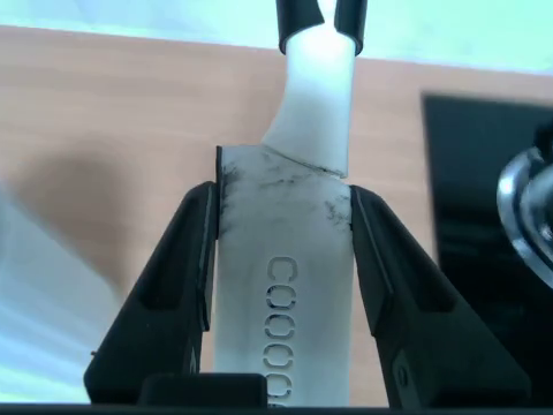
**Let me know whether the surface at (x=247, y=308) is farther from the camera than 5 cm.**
Yes

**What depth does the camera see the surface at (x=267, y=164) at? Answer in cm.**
12.1 cm

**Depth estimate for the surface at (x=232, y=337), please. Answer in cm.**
11.5 cm

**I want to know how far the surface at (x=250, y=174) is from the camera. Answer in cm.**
12.0 cm

